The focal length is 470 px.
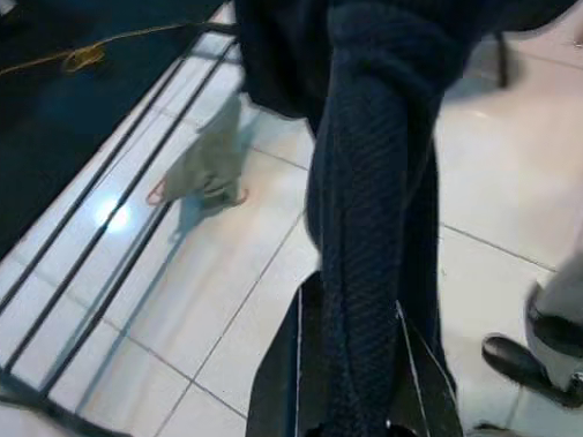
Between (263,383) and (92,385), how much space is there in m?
1.08

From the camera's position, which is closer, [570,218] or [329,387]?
[329,387]

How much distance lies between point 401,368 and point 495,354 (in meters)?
0.89

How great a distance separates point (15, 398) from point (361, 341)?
2.986 ft

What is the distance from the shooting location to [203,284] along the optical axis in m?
1.07

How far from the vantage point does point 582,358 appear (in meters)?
0.56

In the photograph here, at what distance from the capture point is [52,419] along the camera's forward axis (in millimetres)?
848

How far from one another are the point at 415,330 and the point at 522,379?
879 mm

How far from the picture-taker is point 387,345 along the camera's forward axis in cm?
6.8

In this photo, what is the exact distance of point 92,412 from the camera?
982 millimetres

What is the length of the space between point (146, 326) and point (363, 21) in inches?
41.68

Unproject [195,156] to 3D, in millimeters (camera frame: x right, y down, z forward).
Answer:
(-216, -140, 1072)

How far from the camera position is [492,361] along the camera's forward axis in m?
0.86

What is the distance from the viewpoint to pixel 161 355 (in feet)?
3.31

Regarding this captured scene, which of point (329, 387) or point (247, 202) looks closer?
point (329, 387)

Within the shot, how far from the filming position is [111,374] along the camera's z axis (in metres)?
1.01

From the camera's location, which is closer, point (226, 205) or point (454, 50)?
point (454, 50)

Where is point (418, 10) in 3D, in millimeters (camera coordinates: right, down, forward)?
(21, -35, 79)

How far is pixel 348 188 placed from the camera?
71 millimetres

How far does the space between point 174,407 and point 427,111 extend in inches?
39.45

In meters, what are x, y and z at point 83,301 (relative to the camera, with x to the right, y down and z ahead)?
(-0.482, 0.194, 1.098)
